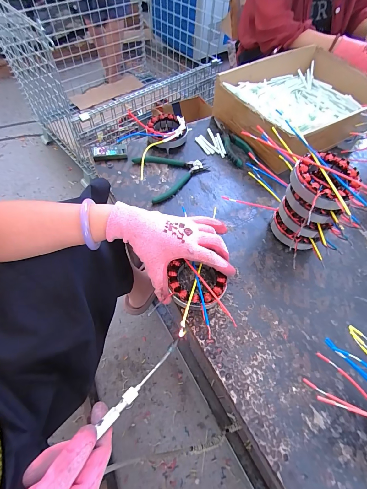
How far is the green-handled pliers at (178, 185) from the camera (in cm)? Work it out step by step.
Edges: (133, 163), (203, 163)
True size parallel to the image plane ≈ 13.8 cm
Size in pixels = 203 - 133 = 70 px
Focal length ≈ 250 px
Distance = focal length * true size / size in pixels = 250 * 13.8 / 70 = 49.3 cm
